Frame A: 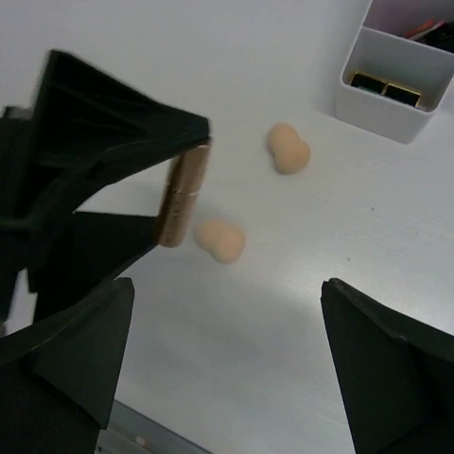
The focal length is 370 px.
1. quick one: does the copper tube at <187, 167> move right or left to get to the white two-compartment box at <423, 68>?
Right
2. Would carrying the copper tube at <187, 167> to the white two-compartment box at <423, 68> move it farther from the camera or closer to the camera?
Farther
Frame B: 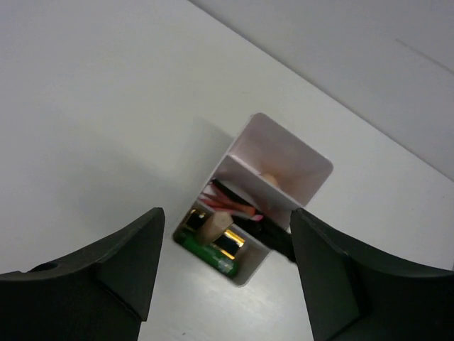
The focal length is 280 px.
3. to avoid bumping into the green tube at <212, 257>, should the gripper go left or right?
Right
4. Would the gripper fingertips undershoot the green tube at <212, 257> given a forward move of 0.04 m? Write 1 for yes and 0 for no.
1
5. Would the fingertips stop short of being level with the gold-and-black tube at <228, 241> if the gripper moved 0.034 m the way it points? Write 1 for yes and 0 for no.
1
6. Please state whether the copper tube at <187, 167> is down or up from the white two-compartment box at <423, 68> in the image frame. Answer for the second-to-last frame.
Down
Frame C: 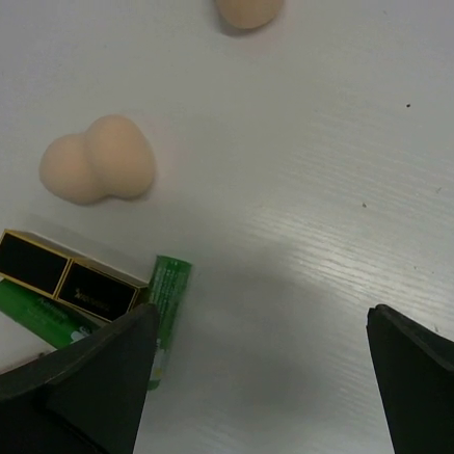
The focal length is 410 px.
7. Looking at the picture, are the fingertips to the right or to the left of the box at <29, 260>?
Right
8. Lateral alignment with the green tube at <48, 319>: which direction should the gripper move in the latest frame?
Left
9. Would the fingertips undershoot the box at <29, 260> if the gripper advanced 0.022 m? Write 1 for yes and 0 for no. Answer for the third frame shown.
1
